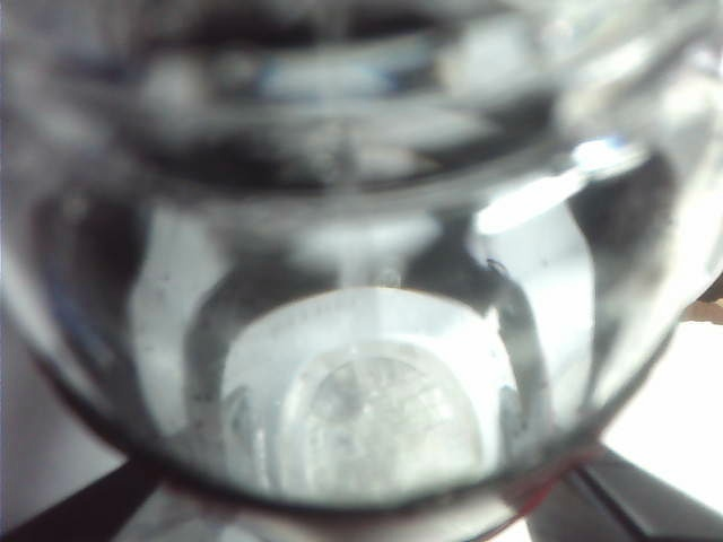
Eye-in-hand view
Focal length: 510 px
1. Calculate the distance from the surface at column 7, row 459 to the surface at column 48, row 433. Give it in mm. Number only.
18
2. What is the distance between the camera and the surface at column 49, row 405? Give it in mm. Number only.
220
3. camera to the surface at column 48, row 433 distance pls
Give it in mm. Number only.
214
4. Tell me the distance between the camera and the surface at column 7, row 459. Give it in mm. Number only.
209
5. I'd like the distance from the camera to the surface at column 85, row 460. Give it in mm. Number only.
205
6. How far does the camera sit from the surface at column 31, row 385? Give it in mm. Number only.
226
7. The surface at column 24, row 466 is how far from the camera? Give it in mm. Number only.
206
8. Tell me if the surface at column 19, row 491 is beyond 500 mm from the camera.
no
